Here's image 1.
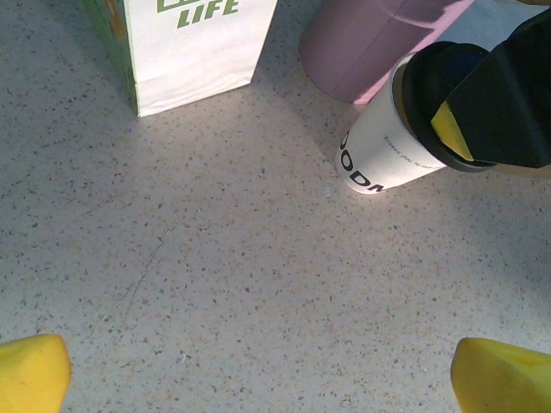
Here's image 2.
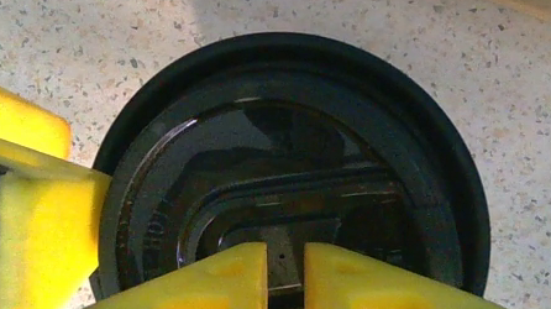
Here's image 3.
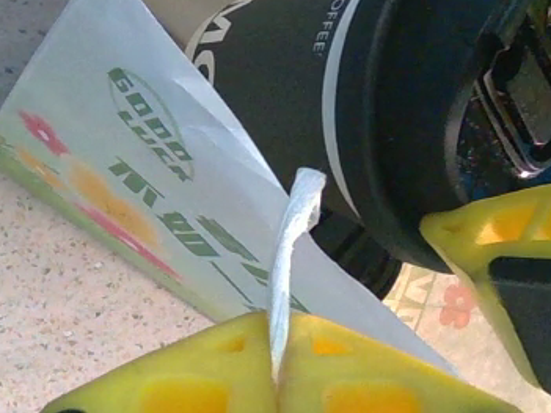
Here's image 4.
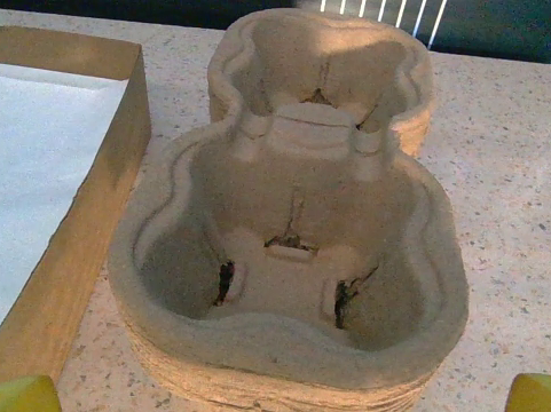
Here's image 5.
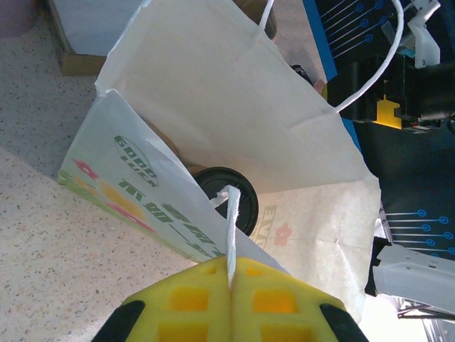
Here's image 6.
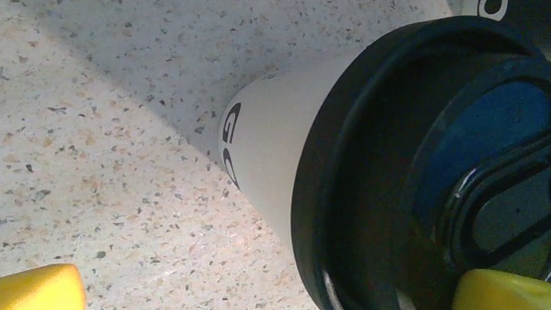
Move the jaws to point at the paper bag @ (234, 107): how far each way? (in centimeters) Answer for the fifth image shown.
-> 0.2 cm right, 0.7 cm up
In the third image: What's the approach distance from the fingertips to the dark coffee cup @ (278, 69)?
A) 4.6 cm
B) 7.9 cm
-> B
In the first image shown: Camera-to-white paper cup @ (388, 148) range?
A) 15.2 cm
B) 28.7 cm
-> B
